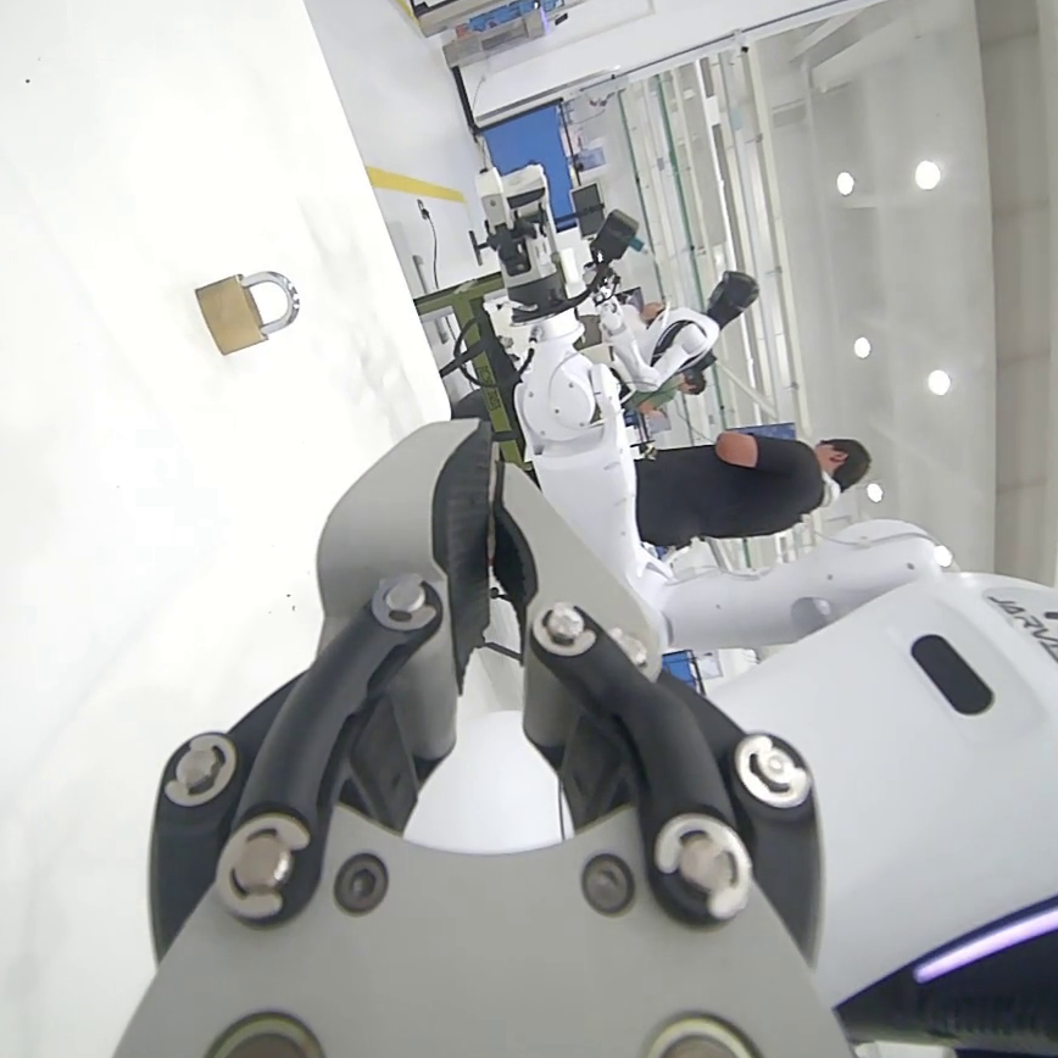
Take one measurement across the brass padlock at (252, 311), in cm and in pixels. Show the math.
Physical span ~ 4.3 cm
Edges: (240, 276), (263, 341)
Span in the image = sqrt((263 - 240)**2 + (341 - 276)**2) = 69 px
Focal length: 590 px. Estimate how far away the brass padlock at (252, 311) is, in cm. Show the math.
Depth = focal length * physical span / span in the image = 590 * 4.3 / 69 = 36.8 cm
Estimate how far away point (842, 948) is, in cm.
30.5
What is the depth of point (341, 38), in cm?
283.9
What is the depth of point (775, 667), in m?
0.452
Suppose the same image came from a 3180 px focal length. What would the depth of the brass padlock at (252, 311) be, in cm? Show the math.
Depth = focal length * physical span / span in the image = 3180 * 4.3 / 69 = 198.2 cm
